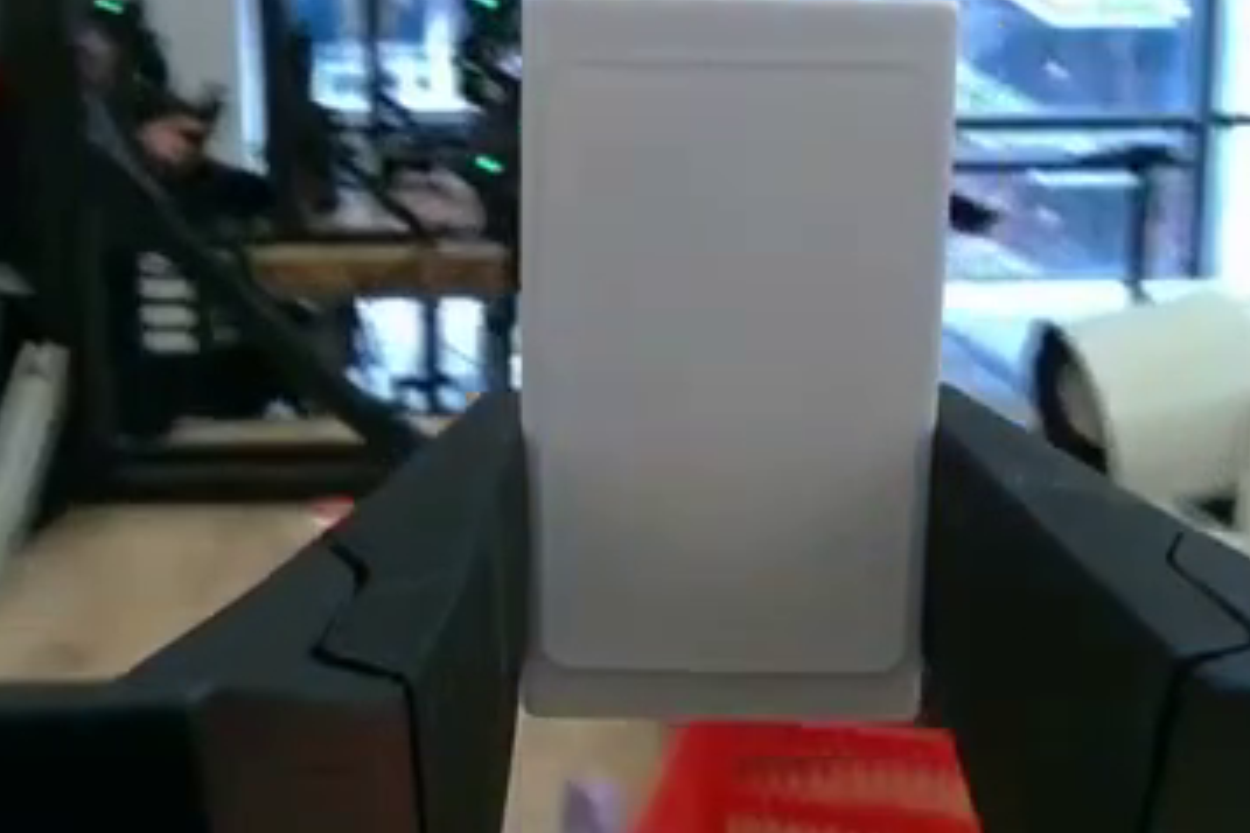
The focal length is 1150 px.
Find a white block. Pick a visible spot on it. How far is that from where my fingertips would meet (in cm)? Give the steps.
Where the fingertips would meet: at (737, 451), depth ≈ 10.9 cm
White block: at (737, 323), depth ≈ 9.6 cm
Ahead = object depth - fingertip depth = 9.6 - 10.9 = -1.3 cm
Right of the fingertips ≈ -0.1 cm
Down from the fingertips ≈ -1.3 cm
Distance = √(ahead² + right² + down²) = √((-1.3)² + (-0.1)² + (-1.3)²) = 1.8 cm
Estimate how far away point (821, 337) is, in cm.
9.6
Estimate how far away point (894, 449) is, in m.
0.095
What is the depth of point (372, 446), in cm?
75.0
